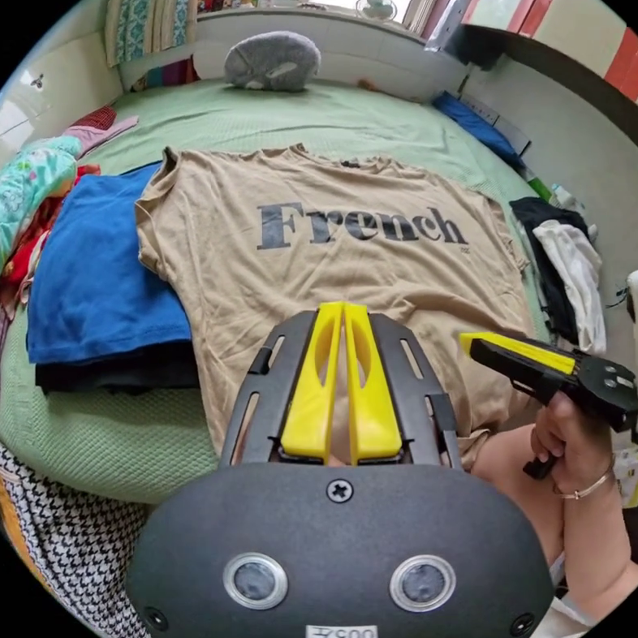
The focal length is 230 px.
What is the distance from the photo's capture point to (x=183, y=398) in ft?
0.75

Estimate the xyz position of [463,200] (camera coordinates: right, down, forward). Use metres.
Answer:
(0.321, -0.271, 0.408)

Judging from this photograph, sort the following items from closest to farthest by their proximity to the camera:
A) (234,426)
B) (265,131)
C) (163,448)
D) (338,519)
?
(338,519), (234,426), (163,448), (265,131)

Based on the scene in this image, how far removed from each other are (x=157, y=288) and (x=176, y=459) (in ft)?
0.62

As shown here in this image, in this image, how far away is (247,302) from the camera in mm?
271

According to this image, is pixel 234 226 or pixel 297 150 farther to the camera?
pixel 297 150

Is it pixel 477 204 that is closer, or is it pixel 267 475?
pixel 267 475

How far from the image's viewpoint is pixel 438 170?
47.3 cm

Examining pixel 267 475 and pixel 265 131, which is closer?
pixel 267 475

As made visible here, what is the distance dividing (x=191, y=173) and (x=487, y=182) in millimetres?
793

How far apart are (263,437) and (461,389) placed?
281 mm

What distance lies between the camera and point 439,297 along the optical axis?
29.6 cm

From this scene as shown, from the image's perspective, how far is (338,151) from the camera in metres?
0.44

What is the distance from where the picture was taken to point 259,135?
1.422ft

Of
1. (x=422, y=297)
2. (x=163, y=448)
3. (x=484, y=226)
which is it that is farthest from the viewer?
(x=484, y=226)

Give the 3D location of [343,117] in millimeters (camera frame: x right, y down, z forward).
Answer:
(64, -681, 587)

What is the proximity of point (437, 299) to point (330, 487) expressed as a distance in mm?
306

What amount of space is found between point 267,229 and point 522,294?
0.47 metres

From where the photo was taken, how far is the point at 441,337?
27.6 cm

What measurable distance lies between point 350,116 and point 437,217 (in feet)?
1.86

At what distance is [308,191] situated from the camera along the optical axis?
36.1 cm

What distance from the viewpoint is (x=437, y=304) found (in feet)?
0.97

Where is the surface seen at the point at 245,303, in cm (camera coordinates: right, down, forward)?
(-8.9, -1.9, 27.0)
